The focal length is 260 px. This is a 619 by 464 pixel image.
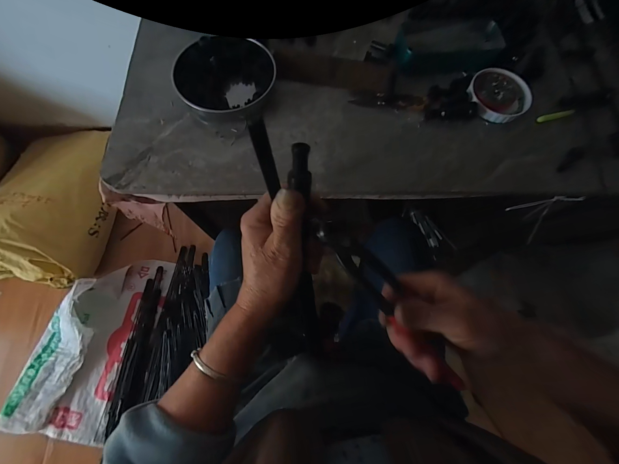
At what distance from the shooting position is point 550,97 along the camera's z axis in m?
0.420

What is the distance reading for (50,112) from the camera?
4.019 ft

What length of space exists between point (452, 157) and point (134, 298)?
3.905 feet

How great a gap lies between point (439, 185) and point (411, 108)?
12.6 cm

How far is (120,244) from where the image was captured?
3.733 ft

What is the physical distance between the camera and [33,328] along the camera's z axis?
102.7 centimetres

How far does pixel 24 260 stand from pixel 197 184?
0.967 metres

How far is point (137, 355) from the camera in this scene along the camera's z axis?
0.981 metres

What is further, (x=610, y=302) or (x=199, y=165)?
(x=610, y=302)

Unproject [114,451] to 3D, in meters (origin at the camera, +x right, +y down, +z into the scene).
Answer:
(-0.152, 0.171, 0.204)

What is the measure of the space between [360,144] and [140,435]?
389 millimetres

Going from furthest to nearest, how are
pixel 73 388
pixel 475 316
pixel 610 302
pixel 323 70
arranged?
pixel 73 388 > pixel 610 302 > pixel 323 70 > pixel 475 316

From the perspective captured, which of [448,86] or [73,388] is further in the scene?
[73,388]

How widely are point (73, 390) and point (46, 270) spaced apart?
44.2 cm

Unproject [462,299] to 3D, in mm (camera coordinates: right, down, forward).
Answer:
(132, 59, 226)

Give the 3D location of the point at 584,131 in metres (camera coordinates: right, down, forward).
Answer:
(0.402, -0.147, 0.383)

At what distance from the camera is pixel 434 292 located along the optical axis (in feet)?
0.781

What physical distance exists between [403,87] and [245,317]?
39.5 centimetres

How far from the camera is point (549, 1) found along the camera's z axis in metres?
0.478

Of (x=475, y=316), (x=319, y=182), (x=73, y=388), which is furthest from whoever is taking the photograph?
(x=73, y=388)

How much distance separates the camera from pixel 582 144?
1.234 ft

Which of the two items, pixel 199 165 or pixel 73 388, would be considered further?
pixel 73 388

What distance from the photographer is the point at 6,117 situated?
1129 millimetres
